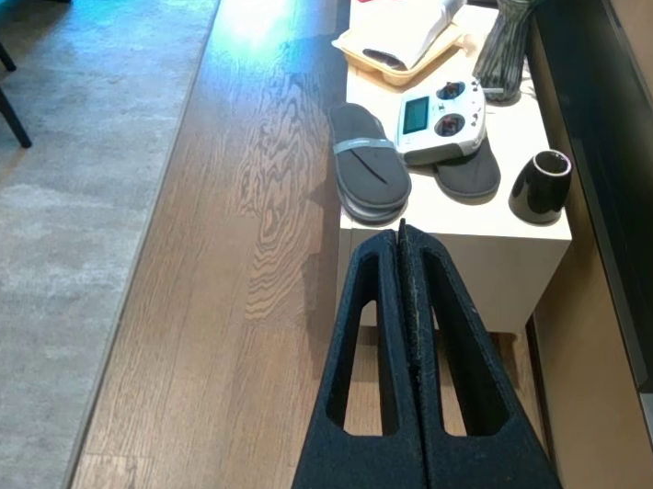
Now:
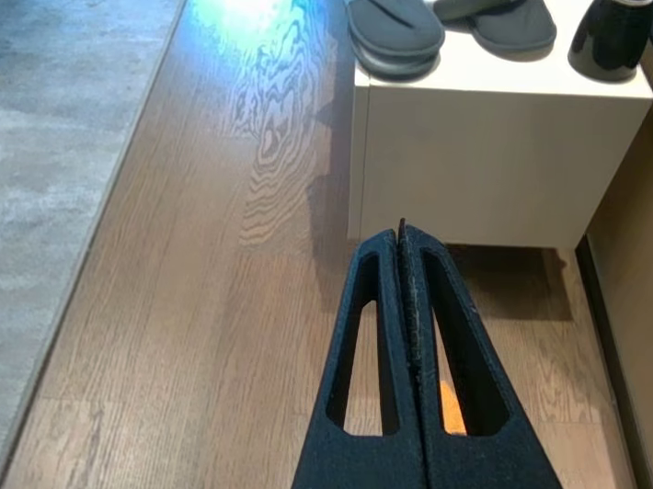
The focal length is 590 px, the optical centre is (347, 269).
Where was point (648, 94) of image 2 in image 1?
[568, 236]
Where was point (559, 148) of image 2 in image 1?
[501, 268]
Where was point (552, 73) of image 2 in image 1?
[495, 215]
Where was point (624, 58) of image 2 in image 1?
[552, 203]
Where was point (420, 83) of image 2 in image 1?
[391, 226]
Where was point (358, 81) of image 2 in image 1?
[342, 222]
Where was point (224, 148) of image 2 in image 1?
[232, 227]
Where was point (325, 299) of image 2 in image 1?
[316, 366]
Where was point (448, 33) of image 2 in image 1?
[414, 181]
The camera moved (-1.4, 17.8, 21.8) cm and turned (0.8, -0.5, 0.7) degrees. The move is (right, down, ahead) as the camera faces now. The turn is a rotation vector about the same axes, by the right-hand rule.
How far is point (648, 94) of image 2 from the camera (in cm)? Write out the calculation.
Match in image 1: (568, 236)
Lens distortion: small
Without the rotation = (568, 236) rotated by (-0.8, 0.5, -0.7) degrees = (573, 241)
Disparity in y = 241 − 94 = 147 px
Pixels from centre = 241 − 269 = -28 px
Depth = (focal length × move down − pixels from centre × move ahead) ÷ disparity = (590 × 17.8 − (-28) × 21.8) ÷ 147 = (10502 − (-610.4)) ÷ 147 = 11112.4 ÷ 147 = 75.6 cm
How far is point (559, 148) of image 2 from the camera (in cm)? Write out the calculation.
Match in image 1: (501, 268)
Lens distortion: small
Without the rotation = (501, 268) rotated by (-0.8, 0.5, -0.7) degrees = (507, 274)
Disparity in y = 274 − 148 = 126 px
Pixels from centre = 274 − 269 = 5 px
Depth = (focal length × move down − pixels from centre × move ahead) ÷ disparity = (590 × 17.8 − 5 × 21.8) ÷ 126 = (10502 − 109) ÷ 126 = 10393 ÷ 126 = 82.5 cm
